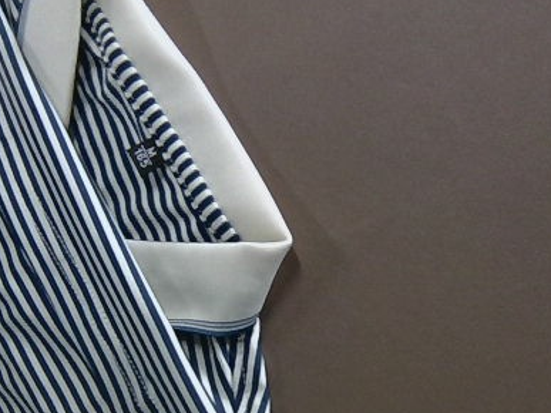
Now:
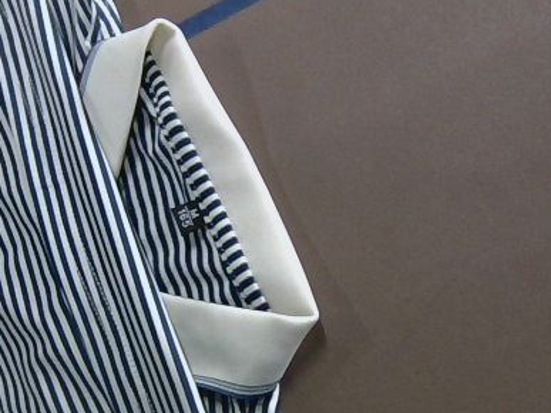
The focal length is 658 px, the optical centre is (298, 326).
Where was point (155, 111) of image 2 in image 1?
[100, 51]
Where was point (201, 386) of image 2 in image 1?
[178, 329]
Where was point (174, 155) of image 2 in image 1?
[124, 94]
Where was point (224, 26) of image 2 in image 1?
out of view
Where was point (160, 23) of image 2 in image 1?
out of view
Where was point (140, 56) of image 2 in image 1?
out of view
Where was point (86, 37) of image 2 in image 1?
out of view
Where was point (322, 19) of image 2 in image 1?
out of view
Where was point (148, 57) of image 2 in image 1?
out of view
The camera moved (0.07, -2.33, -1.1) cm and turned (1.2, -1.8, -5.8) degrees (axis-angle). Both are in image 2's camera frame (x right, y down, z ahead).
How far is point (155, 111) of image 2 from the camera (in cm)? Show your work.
Match in image 1: (100, 51)
Lens distortion: small
Corrected for the turn = (100, 51) rotated by (-1.2, 1.8, 5.8) degrees = (151, 52)
Shift in y = 52 - 111 = -59 px
Pixels from centre = 52 - 326 = -274 px
Depth = (focal length * move down - pixels from centre * move ahead) / shift = (658 * (-2.33) - (-274) * (-1.1)) / (-59) = (-1533.14 - 301.4) / (-59) = -1834.54 / (-59) = 31.1 cm
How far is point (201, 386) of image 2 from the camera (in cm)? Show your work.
Match in image 1: (178, 329)
Lens distortion: small
Corrected for the turn = (178, 329) rotated by (-1.2, 1.8, 5.8) degrees = (199, 332)
Shift in y = 332 - 386 = -54 px
Pixels from centre = 332 - 326 = 6 px
Depth = (focal length * move down - pixels from centre * move ahead) / shift = (658 * (-2.33) - 6 * (-1.1)) / (-54) = (-1533.14 - (-6.6)) / (-54) = -1526.54 / (-54) = 28.3 cm
